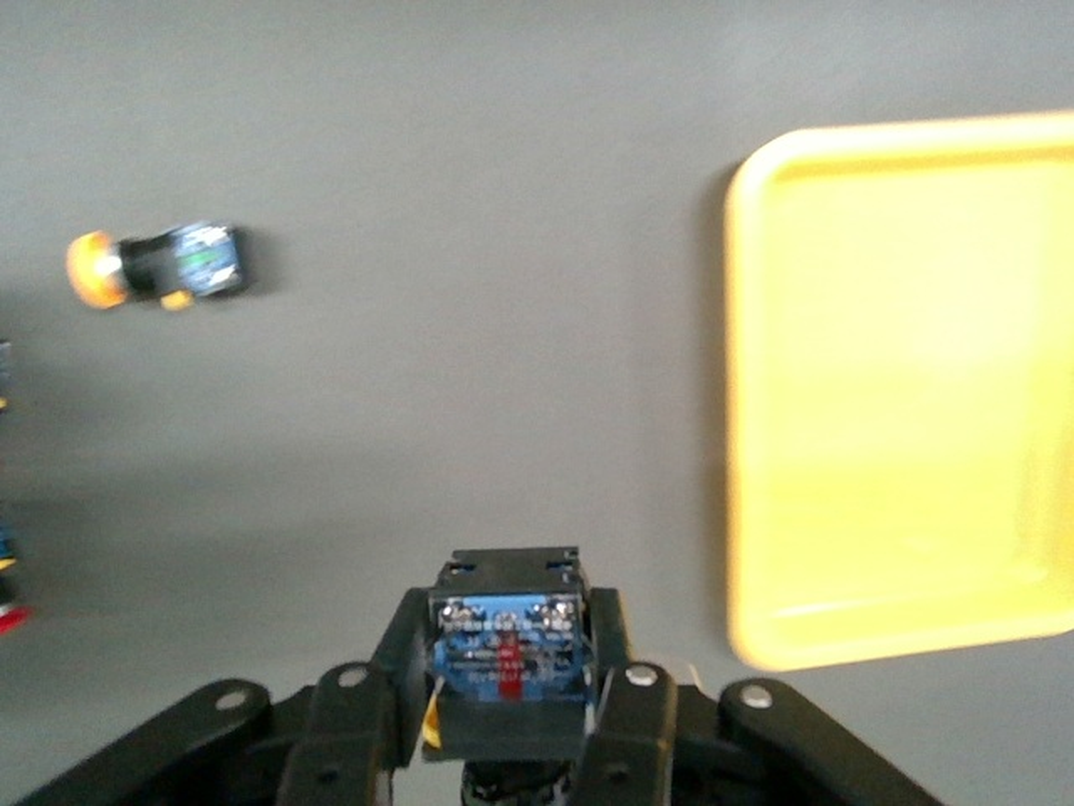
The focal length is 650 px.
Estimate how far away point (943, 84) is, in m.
0.377
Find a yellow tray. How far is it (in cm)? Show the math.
Location: (900, 256)
Edge pixels: (900, 125), (900, 654)
Span in the image = 654 - 125 = 529 px
Real span: about 33.4 cm
Depth = focal length * real span / span in the image = 650 * 33.4 / 529 = 41.0 cm
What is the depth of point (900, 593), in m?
0.453
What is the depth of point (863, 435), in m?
0.421
